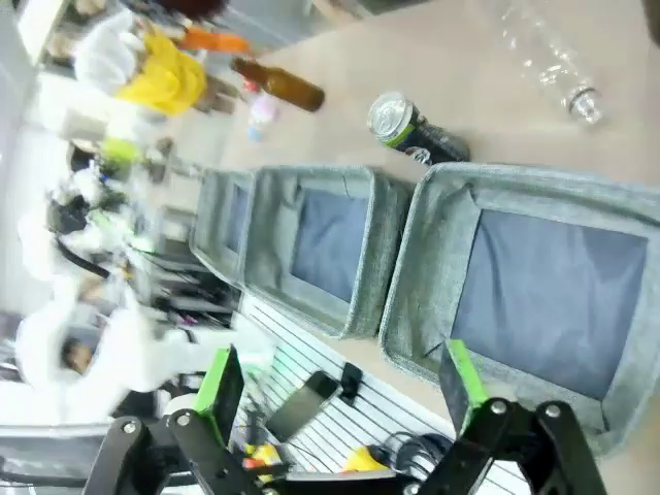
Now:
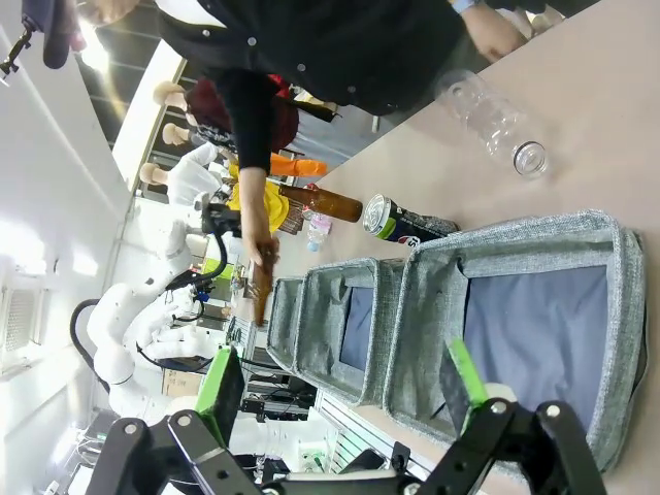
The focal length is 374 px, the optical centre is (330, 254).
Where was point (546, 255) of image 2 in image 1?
[581, 207]
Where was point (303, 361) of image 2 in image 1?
[250, 274]
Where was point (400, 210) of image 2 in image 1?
[421, 117]
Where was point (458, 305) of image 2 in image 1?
[464, 237]
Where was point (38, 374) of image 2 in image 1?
out of view
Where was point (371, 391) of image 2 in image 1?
[355, 323]
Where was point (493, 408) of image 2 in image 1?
on the gripper
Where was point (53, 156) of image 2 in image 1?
out of view
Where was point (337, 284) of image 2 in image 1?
[292, 184]
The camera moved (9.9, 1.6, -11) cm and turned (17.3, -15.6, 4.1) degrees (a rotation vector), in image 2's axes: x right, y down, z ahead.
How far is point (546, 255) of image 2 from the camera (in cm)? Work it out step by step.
Match in image 1: (581, 207)
Lens distortion: too large to triangulate
Depth: about 34.4 cm
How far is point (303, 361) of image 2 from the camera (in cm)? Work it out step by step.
Match in image 1: (250, 274)
Lens distortion: small
With the camera's turn undone = (250, 274) rotated by (-17.3, 15.6, -4.1) degrees = (358, 394)
Disparity in x = 358 - 303 = 55 px
Pixels from centre = 358 - 330 = 28 px
Depth = (focal length * move right - pixels from centre * move ahead) / disparity = (374 * 9.9 - 28 * (-11)) / 55 = (3702.6 - (-308)) / 55 = 4010.6 / 55 = 72.9 cm
